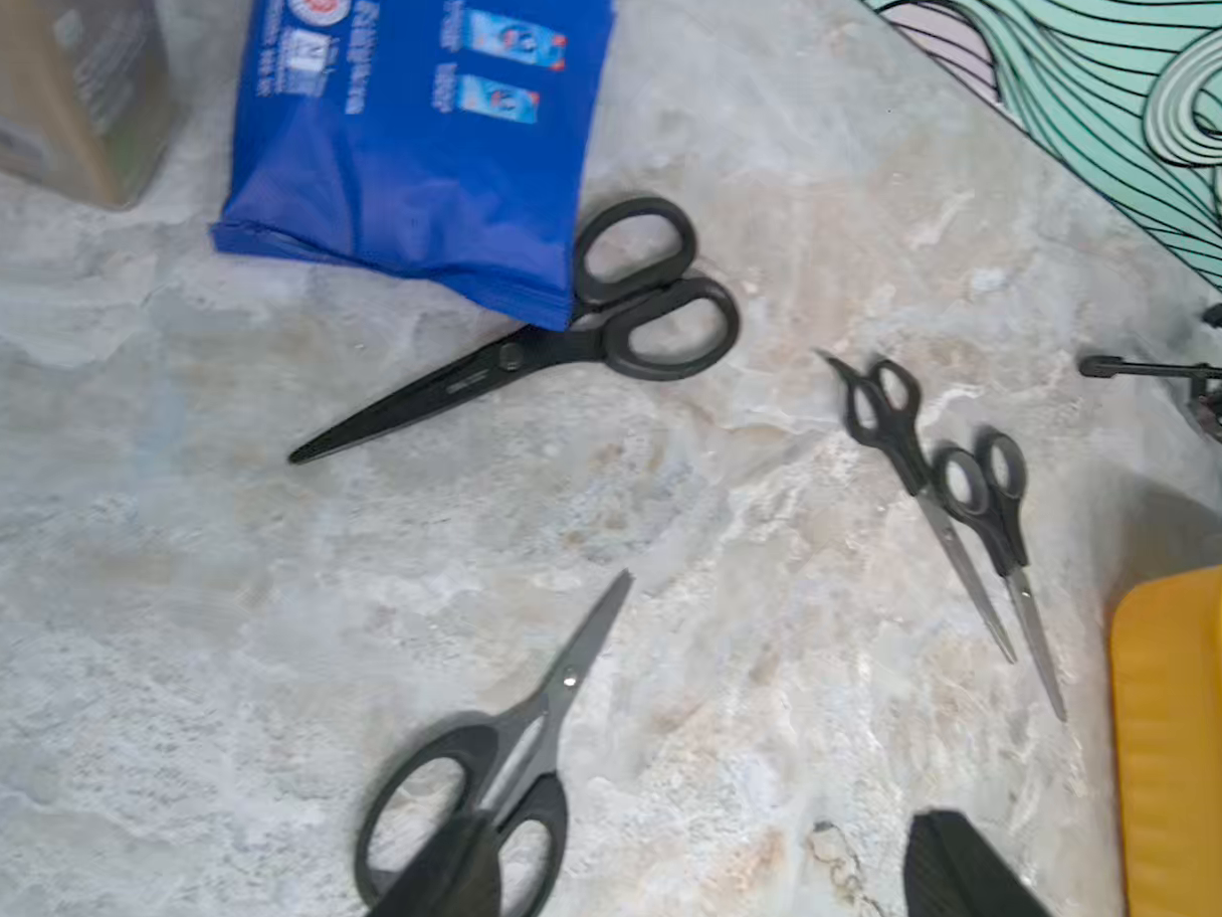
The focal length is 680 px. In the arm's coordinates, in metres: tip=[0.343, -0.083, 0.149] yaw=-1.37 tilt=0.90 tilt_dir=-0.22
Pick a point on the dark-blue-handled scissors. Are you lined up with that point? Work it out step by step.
Dark-blue-handled scissors: at (988, 470)
Spot straight below the gripper: (499, 772)
Gap right in the image: about 0.230 m
Gap up in the image: about 0.125 m
Image right, in the arm's axes = (cos(yaw), sin(yaw)) = (cos(-1.37), sin(-1.37)) = (0.199, -0.980)
Image up, in the arm's axes = (-sin(yaw), cos(yaw)) = (0.980, 0.199)
Move = gap right * image right + gap up * image up = 0.230 * (0.199, -0.980) + 0.125 * (0.980, 0.199) = (0.168, -0.201) m
Target = tip + move = (0.343, -0.083) + (0.168, -0.201) = (0.511, -0.284) m
Distance to move = sqrt(0.168^2 + (-0.201)^2) = 0.262 m
Lined up (within 0.02 m)? 0.262 >= 0.02, so no
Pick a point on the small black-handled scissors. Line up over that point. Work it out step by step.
Small black-handled scissors: at (639, 298)
Spot straight below the gripper: (499, 772)
Gap right in the image: about 0.039 m
Gap up in the image: about 0.165 m
Image right, in the arm's axes = (cos(yaw), sin(yaw)) = (cos(-1.37), sin(-1.37)) = (0.199, -0.980)
Image up, in the arm's axes = (-sin(yaw), cos(yaw)) = (0.980, 0.199)
Move = gap right * image right + gap up * image up = 0.039 * (0.199, -0.980) + 0.165 * (0.980, 0.199) = (0.169, -0.005) m
Target = tip + move = (0.343, -0.083) + (0.169, -0.005) = (0.512, -0.088) m
Distance to move = sqrt(0.169^2 + (-0.005)^2) = 0.169 m
Lined up already (within 0.02 m)? 0.169 >= 0.02, so no
